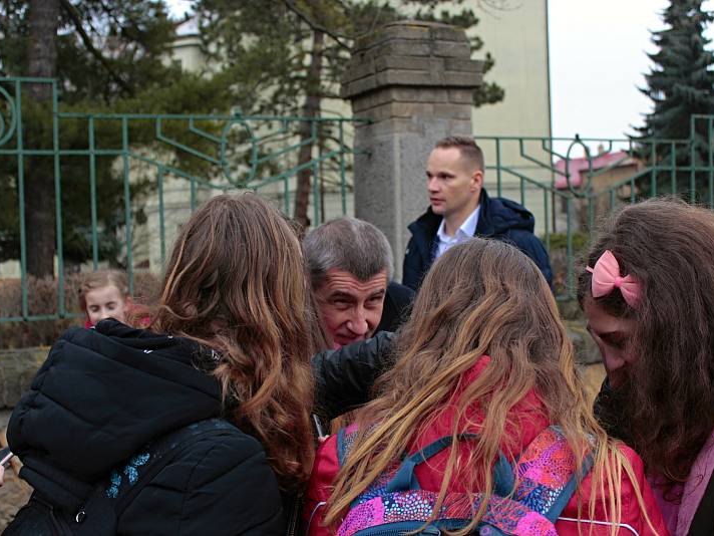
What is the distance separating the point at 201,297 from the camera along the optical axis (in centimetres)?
165

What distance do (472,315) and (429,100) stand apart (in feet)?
12.6

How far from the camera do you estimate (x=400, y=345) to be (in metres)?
1.72

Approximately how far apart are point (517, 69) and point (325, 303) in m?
25.5

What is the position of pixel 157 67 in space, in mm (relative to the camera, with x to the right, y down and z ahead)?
(-2213, -2224, 9117)

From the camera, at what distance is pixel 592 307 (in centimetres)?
185

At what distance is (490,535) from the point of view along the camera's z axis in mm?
1322

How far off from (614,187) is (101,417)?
15.2 feet

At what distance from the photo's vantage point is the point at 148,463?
1.44 meters

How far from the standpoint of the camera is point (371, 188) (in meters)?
5.30

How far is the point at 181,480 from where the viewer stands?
55.2 inches

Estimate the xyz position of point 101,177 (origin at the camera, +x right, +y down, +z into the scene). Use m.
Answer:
(-2.30, -0.82, 7.40)

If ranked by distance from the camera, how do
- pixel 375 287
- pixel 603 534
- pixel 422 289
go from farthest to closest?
pixel 375 287 > pixel 422 289 > pixel 603 534

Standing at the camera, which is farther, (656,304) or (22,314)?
(22,314)

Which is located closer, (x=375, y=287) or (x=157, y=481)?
(x=157, y=481)

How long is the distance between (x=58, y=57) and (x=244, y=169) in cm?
656

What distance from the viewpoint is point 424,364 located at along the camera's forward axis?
5.08 feet

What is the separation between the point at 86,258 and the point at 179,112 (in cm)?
386

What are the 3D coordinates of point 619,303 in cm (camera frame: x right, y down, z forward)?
(56, 8, 178)

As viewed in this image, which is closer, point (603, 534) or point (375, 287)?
point (603, 534)

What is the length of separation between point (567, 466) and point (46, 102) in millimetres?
5630

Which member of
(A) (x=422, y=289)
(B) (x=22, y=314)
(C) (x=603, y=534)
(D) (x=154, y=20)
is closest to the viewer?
(C) (x=603, y=534)

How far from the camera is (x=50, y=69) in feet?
24.9
